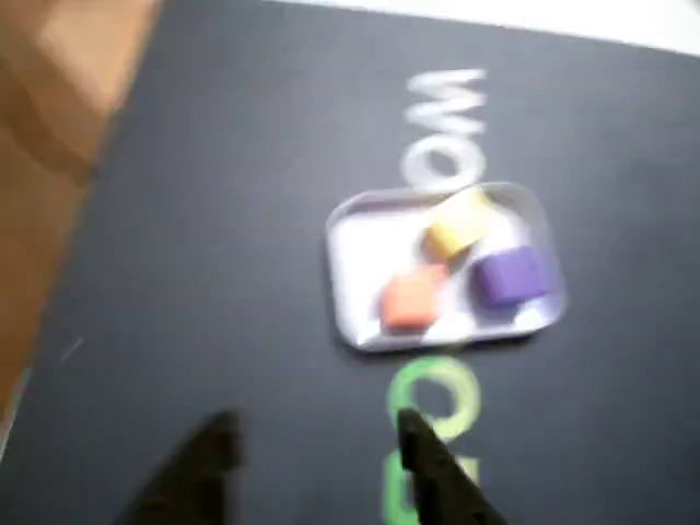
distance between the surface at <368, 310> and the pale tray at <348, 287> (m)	0.017
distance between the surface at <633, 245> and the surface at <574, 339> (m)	0.075
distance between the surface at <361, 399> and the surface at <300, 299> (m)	0.061
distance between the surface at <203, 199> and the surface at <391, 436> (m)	0.161
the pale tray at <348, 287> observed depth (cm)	20.8
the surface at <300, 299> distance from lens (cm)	20.3
